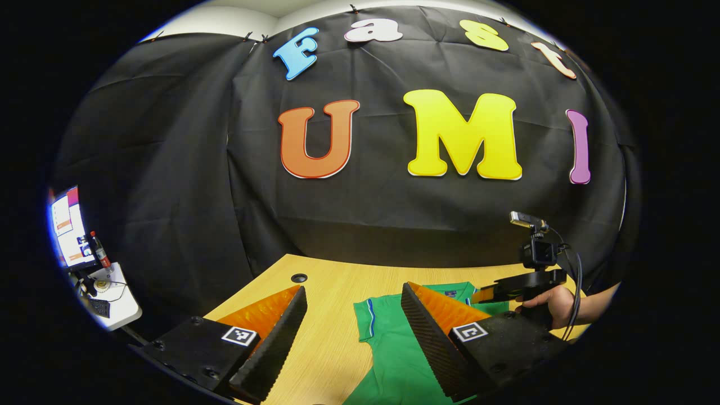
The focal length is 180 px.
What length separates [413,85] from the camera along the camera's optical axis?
38.0 centimetres

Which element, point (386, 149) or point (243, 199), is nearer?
point (386, 149)

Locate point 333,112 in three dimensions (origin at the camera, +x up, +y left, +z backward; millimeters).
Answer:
(306, 75, -459)

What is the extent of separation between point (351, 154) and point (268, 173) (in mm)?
314

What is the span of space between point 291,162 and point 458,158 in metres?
0.501

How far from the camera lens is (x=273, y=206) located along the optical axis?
610 mm

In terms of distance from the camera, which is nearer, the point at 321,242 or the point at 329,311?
the point at 329,311

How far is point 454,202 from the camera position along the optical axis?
17.64 inches

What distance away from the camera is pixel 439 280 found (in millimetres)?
470

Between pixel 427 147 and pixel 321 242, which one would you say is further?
pixel 321 242

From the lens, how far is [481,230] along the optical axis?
1.469 feet

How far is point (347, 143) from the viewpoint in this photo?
47.8 centimetres

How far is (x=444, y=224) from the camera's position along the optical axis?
0.473m

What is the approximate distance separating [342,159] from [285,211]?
11.63 inches

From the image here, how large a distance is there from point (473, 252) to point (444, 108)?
49.5cm

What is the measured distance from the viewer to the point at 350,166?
49.6cm

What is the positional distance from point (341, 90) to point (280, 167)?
0.344 metres

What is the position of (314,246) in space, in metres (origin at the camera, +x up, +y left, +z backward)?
(-0.169, 0.159, -0.613)

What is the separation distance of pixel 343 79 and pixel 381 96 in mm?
137

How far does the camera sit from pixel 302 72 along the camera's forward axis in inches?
16.98

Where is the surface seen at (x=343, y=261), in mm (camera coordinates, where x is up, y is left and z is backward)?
(-227, 53, -604)
